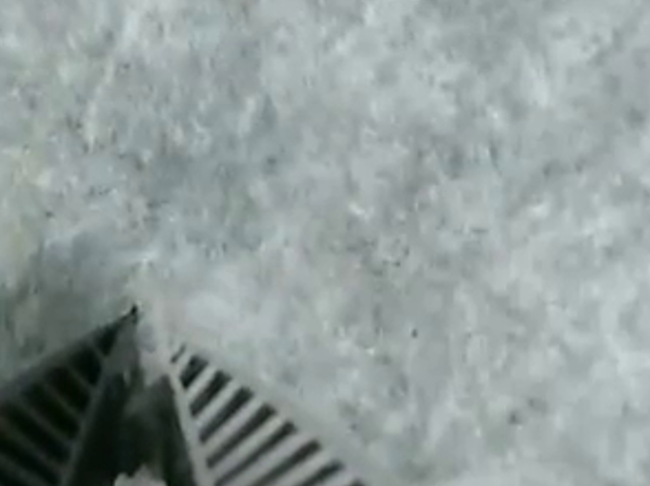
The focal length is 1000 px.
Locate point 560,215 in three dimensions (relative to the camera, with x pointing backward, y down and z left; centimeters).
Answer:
(-13.1, -0.4, -2.9)

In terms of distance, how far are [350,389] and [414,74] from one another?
0.136 feet

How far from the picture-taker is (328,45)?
13.2 cm

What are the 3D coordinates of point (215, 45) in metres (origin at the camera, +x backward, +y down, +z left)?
(-0.132, -0.026, 0.014)

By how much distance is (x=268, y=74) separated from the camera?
0.131 m

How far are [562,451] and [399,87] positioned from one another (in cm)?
4.9

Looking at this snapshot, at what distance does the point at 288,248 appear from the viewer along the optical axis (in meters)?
0.130

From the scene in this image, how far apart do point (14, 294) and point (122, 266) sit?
15 millimetres

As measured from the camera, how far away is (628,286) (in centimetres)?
13.0

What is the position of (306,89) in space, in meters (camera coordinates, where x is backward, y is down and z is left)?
(-0.131, -0.020, 0.002)

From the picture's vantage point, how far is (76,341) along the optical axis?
0.410 feet

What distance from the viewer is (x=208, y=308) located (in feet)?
0.424

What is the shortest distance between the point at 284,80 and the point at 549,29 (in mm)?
34

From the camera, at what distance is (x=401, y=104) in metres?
0.131

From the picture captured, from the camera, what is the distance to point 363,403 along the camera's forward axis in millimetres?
129

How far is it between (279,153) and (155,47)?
2.2 centimetres

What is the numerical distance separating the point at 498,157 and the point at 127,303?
5.1 cm

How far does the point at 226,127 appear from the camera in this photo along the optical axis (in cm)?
13.1
